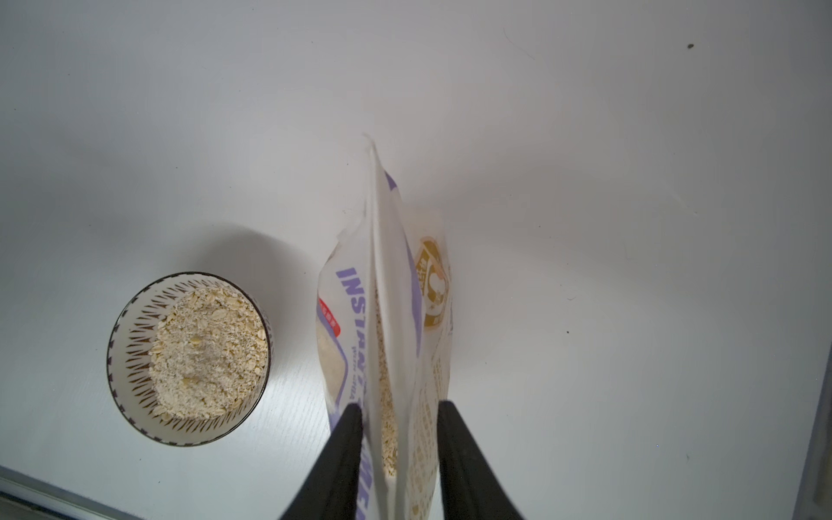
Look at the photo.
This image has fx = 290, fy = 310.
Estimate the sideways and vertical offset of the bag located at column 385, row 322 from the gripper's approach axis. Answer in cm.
The gripper should go 0.6 cm left and 3.2 cm up.
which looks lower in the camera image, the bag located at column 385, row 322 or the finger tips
In the camera image, the finger tips appear lower than the bag located at column 385, row 322.
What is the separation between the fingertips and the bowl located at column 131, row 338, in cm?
That's about 24.2 cm.
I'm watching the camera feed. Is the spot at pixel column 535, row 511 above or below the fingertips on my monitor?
In the picture, the spot at pixel column 535, row 511 is below the fingertips.
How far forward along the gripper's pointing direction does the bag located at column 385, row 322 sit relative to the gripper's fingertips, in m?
Approximately 0.008 m.
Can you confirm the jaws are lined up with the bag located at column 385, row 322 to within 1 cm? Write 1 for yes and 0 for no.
0
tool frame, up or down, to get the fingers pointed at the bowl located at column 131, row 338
Go down.
